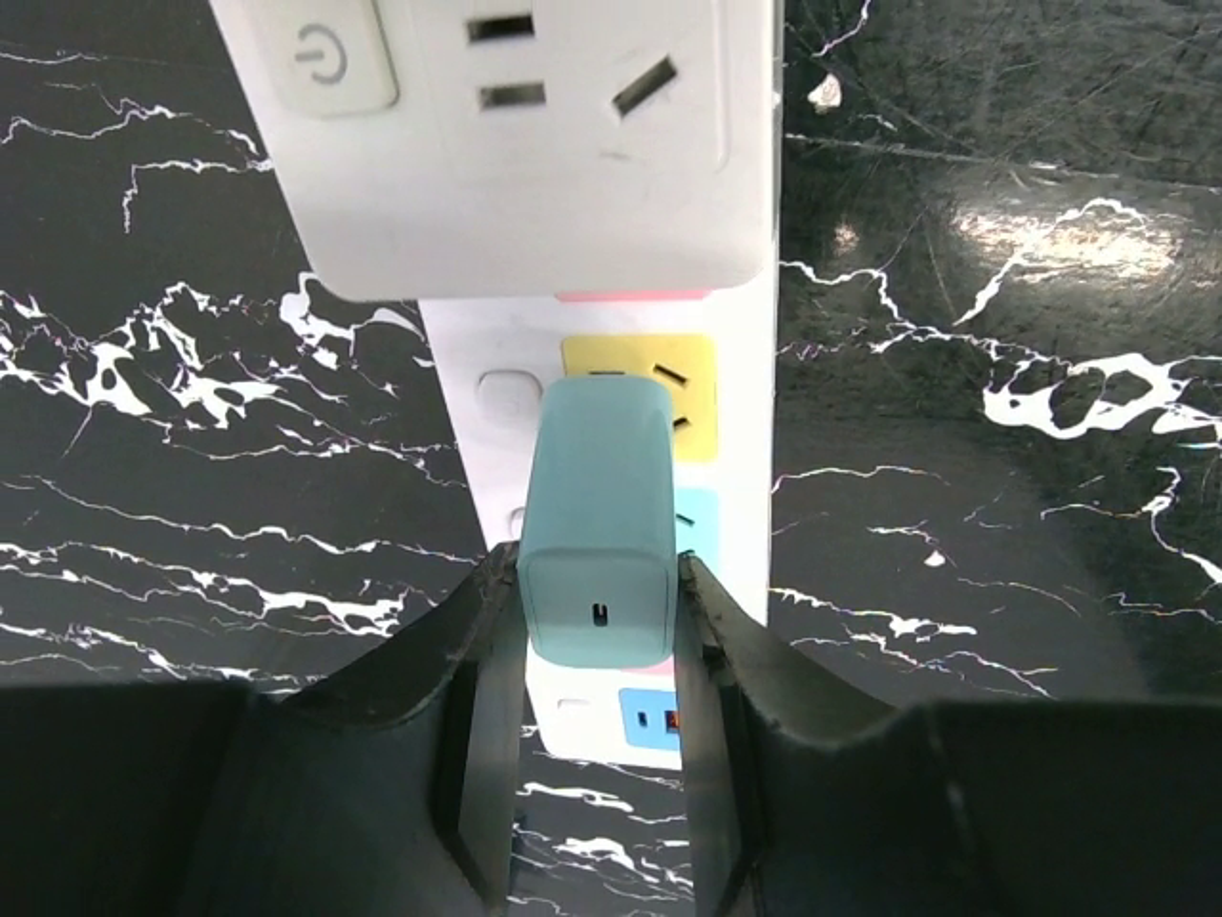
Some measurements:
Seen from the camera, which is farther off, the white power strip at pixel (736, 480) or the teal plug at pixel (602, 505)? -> The white power strip.
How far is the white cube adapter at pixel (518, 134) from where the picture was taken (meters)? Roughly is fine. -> 0.08 m.
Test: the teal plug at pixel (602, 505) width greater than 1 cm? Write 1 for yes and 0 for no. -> 1
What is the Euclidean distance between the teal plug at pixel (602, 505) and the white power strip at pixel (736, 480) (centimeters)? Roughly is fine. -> 6 cm.
